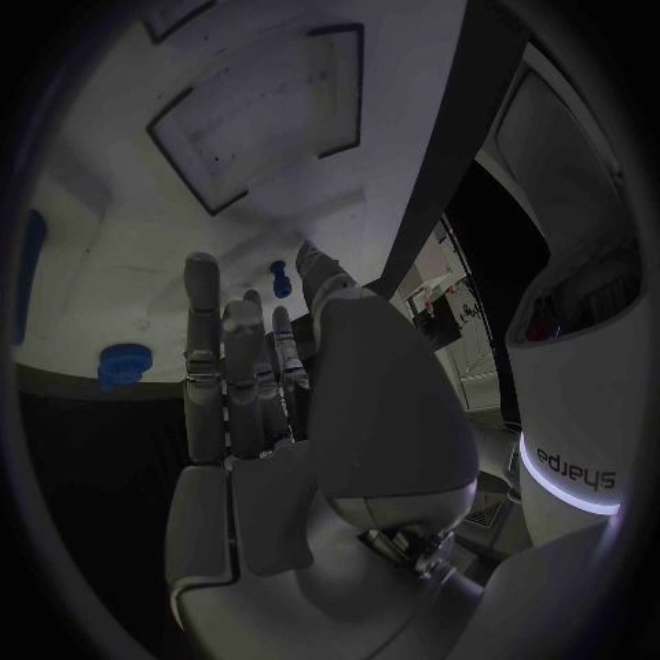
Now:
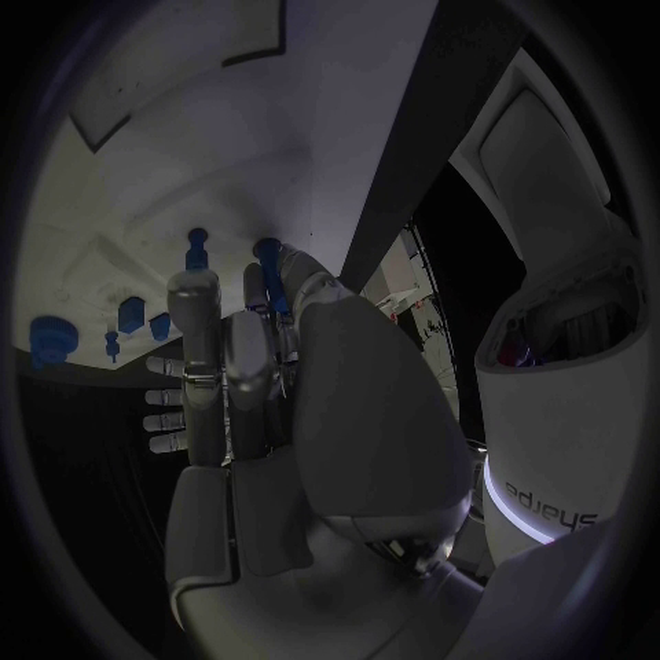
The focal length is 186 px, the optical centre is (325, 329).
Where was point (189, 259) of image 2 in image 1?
[276, 286]
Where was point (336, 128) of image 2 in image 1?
[382, 172]
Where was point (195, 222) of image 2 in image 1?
[276, 256]
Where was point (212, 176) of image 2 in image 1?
[292, 223]
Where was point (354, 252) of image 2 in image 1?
[393, 257]
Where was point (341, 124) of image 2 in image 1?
[386, 168]
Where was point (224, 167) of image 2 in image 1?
[302, 215]
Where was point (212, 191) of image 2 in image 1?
[291, 233]
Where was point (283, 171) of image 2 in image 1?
[345, 211]
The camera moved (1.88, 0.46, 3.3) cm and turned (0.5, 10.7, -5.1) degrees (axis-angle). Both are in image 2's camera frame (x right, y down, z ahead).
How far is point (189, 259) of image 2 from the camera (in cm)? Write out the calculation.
Match in image 1: (276, 286)
Lens distortion: too large to triangulate
Depth: about 8.0 cm
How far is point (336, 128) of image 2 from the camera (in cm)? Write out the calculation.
Match in image 1: (382, 172)
Lens distortion: too large to triangulate
Depth: about 7.3 cm
